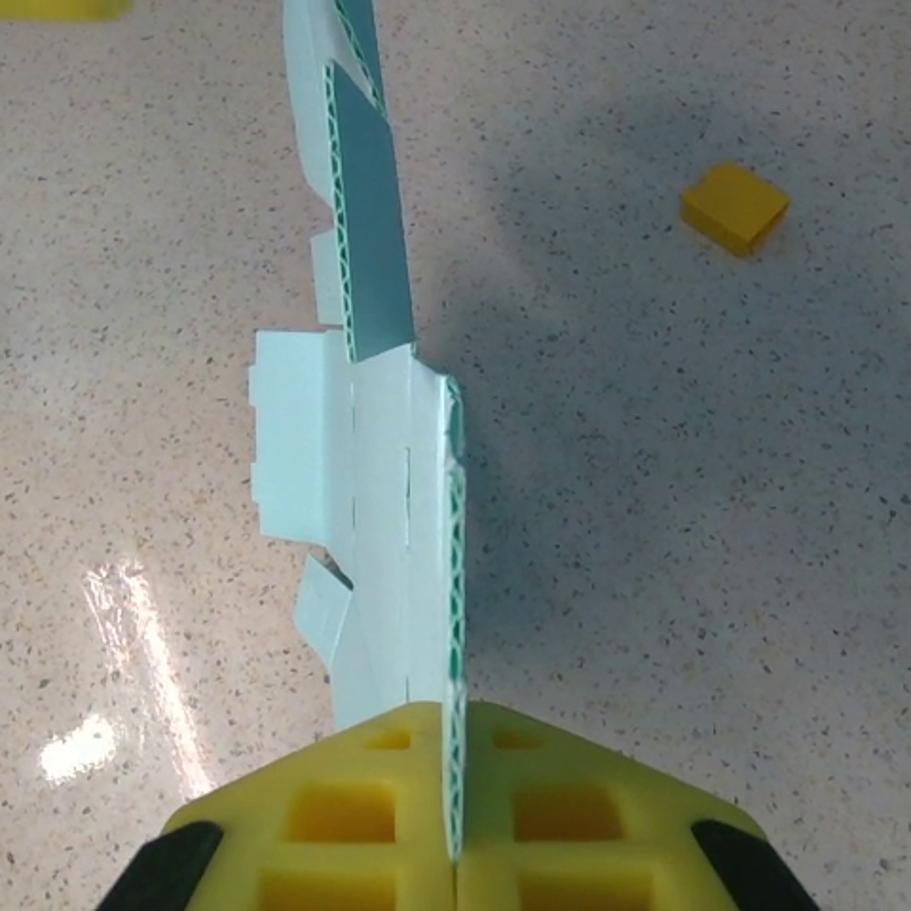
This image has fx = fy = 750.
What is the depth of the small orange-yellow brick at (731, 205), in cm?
37.1
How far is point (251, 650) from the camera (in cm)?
33.4
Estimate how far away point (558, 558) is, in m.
0.33
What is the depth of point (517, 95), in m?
0.42
